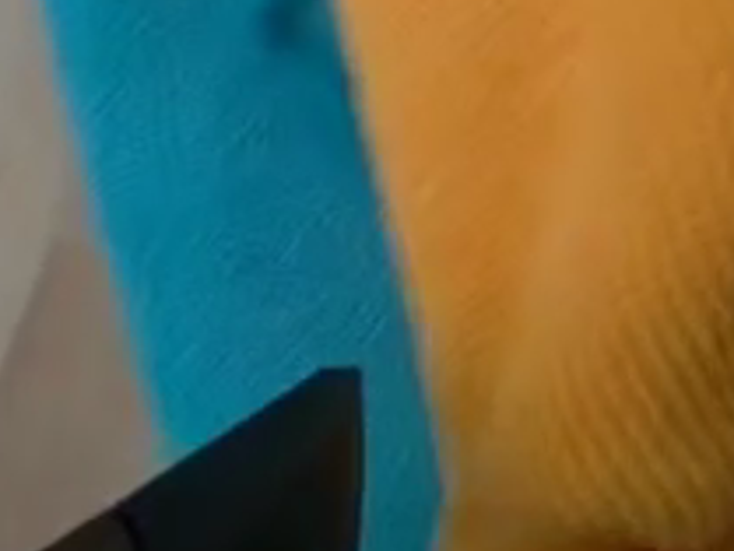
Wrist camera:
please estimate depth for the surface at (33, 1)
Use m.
Depth: 0.183 m.
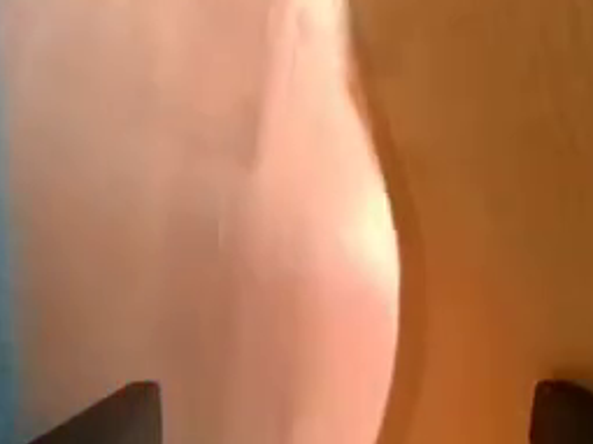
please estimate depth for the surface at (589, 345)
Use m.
Depth: 0.096 m.
